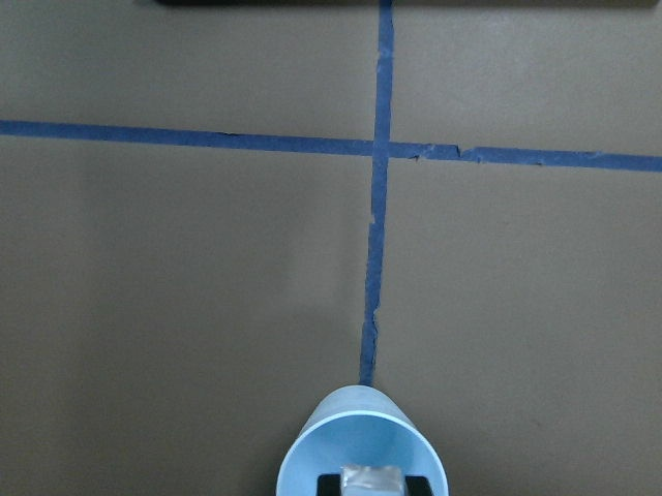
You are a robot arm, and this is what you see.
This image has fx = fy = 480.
the surface at (62, 327) camera range	30 centimeters.
the surface at (20, 24) → the surface at (62, 327) length	20 centimeters.
the surface at (332, 125) to the surface at (207, 474) dist	23 centimeters.
